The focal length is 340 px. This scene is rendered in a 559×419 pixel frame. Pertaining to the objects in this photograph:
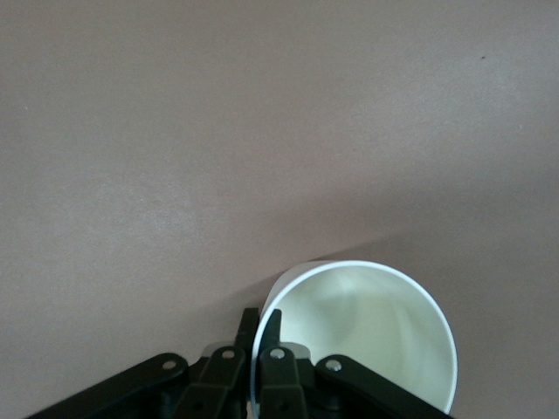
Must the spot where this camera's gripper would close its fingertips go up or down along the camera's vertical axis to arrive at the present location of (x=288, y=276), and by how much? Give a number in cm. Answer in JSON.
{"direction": "up", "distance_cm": 2.8}

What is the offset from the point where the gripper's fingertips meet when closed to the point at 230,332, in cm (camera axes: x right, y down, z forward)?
(-2.1, 1.0, 4.1)

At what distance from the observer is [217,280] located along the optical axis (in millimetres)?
206

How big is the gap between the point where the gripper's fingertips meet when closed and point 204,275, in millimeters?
60

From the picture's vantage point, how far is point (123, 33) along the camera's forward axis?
20.6 centimetres

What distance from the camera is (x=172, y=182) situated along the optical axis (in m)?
0.21

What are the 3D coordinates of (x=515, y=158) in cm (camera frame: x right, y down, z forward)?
(14.7, -3.5, 21.1)

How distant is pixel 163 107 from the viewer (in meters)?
0.21

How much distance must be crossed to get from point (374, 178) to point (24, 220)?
0.705ft

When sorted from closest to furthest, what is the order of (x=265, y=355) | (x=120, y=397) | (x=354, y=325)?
1. (x=120, y=397)
2. (x=265, y=355)
3. (x=354, y=325)

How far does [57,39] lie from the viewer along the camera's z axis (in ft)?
0.67

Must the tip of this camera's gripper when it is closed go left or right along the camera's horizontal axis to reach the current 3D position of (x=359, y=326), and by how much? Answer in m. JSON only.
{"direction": "right", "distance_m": 0.056}

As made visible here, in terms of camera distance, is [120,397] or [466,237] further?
[466,237]

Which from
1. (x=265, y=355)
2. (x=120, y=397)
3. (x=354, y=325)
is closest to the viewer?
(x=120, y=397)

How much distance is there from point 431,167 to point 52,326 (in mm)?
251

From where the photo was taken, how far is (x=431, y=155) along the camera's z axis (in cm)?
20.9

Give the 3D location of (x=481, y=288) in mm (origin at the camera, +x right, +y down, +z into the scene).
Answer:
(124, 47, 209)

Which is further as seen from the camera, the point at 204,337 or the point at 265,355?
the point at 204,337

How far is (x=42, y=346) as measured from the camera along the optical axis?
0.666 feet

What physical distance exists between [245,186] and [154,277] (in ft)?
0.26

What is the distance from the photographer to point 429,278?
209 millimetres

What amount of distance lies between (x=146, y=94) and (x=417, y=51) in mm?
170

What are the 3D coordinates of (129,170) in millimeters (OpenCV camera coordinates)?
(-93, -26, 205)

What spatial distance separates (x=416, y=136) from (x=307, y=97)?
0.236 feet

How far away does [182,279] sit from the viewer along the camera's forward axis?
8.08 inches

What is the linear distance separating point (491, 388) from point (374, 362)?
8.6 cm

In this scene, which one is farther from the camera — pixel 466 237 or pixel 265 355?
pixel 466 237
